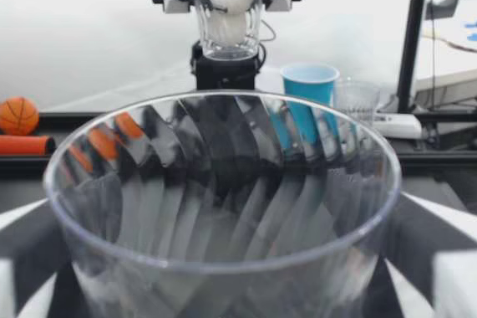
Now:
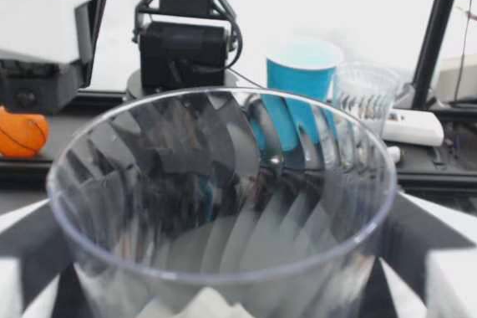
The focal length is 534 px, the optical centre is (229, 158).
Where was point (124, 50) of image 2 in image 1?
[173, 86]
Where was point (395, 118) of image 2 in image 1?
[384, 119]
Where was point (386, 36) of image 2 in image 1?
[375, 61]
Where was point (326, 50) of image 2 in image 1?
[326, 71]
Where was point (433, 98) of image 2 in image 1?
[414, 104]
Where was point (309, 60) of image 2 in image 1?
[314, 79]
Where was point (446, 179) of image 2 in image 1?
[420, 157]
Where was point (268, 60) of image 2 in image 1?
[284, 78]
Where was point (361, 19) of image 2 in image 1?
[355, 50]
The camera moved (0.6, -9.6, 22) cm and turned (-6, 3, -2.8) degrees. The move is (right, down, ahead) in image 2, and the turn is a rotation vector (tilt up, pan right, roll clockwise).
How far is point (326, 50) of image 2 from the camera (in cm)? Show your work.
In image 1: (326, 71)
Lens distortion: small
Corrected for the turn = (326, 71) rotated by (6, -3, 2.8) degrees = (305, 18)
Parallax in y = 18 - 50 = -32 px
Pixels from centre = 18 - 158 = -140 px
Depth = (focal length * move down - pixels from centre * move ahead) / parallax = (534 * (-9.6) - (-140) * 22) / (-32) = (-5126.4 - (-3080)) / (-32) = -2046.4 / (-32) = 64.0 cm
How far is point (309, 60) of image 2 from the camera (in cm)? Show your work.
In image 1: (314, 79)
Lens distortion: small
Corrected for the turn = (314, 79) rotated by (6, -3, 2.8) degrees = (292, 25)
Parallax in y = 25 - 60 = -35 px
Pixels from centre = 25 - 158 = -133 px
Depth = (focal length * move down - pixels from centre * move ahead) / parallax = (534 * (-9.6) - (-133) * 22) / (-35) = (-5126.4 - (-2926)) / (-35) = -2200.4 / (-35) = 62.9 cm
